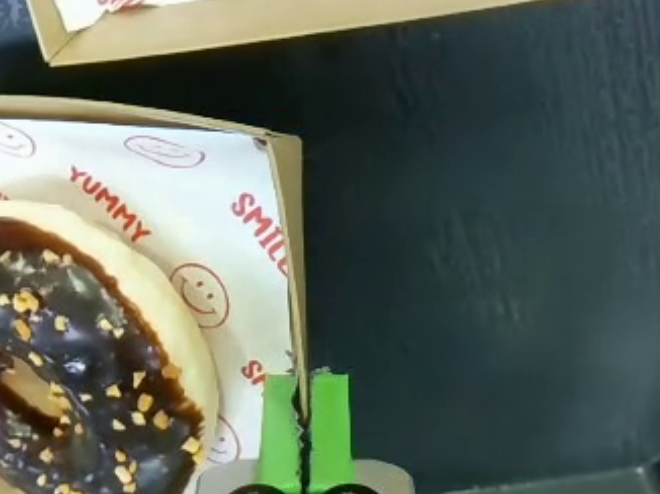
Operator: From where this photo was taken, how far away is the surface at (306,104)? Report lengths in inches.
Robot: 7.8 inches
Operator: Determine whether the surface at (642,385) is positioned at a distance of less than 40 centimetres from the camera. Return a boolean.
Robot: true
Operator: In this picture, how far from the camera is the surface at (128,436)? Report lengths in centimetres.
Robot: 14.6 centimetres
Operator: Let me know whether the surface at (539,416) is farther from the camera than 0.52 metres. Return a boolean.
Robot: false
